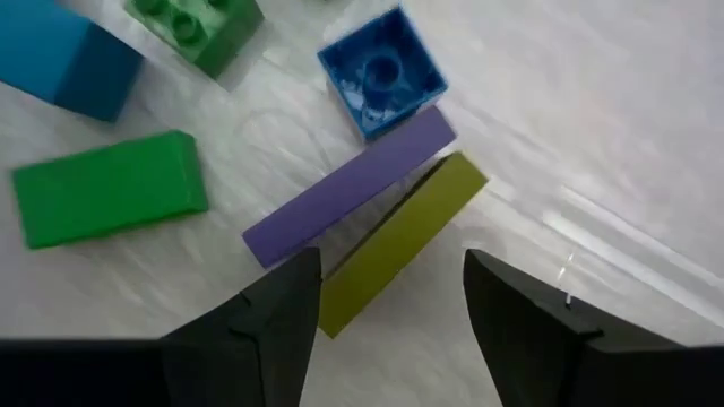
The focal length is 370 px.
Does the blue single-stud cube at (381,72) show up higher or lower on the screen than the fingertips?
higher

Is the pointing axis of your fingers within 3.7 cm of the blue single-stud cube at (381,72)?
nope

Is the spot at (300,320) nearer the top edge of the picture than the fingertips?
nope

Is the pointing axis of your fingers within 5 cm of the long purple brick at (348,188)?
yep

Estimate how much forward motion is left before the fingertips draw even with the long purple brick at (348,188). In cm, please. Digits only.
2.1

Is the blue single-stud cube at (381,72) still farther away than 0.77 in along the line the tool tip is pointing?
yep

